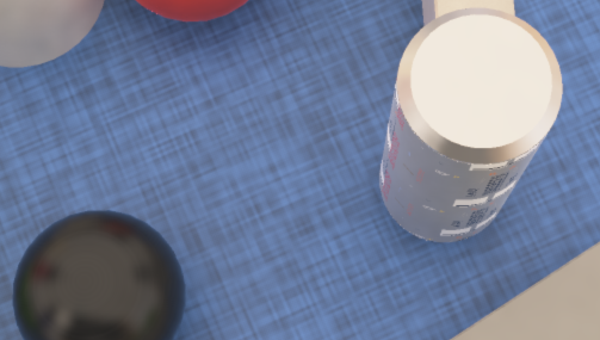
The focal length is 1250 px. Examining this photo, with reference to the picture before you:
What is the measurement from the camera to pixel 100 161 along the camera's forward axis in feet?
1.747

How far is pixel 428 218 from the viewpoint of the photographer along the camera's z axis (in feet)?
1.579

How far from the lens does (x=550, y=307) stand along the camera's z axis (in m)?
0.480

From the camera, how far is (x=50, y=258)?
45.8cm

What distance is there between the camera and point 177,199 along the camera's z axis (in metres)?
0.528

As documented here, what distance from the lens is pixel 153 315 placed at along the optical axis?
46.1 centimetres

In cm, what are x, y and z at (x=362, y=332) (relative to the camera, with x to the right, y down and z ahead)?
(2.5, 6.7, 51.2)

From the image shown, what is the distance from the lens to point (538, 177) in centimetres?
52.8

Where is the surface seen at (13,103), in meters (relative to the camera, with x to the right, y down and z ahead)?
(-0.124, -0.029, 0.540)

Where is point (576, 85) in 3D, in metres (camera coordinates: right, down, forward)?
(0.119, -0.036, 0.538)

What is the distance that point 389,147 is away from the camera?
1.495 ft

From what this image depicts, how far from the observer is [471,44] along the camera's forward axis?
401mm
